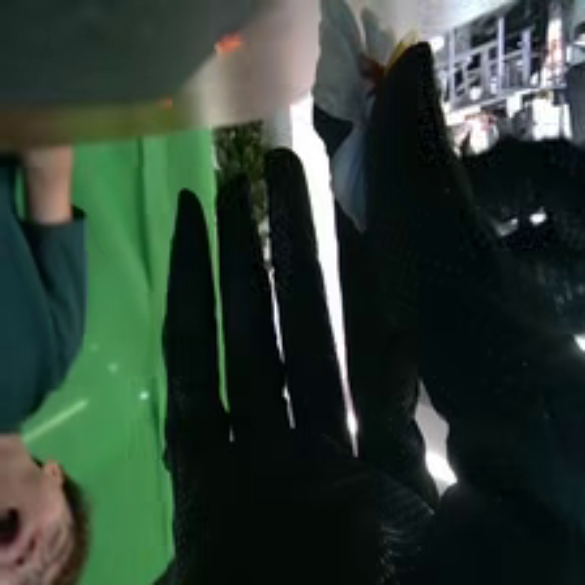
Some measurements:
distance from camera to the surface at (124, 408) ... 4 feet
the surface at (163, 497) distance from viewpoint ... 5 feet
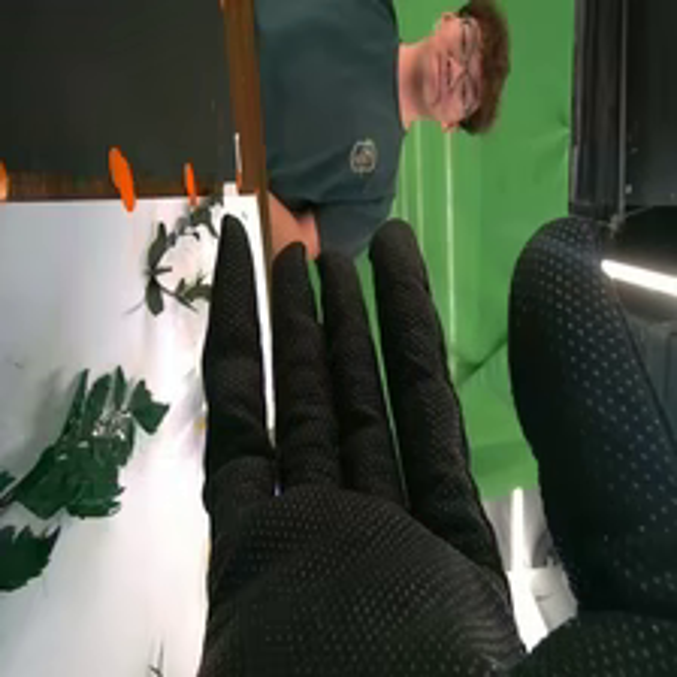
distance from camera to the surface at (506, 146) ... 4 feet
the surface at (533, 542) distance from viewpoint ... 10 feet
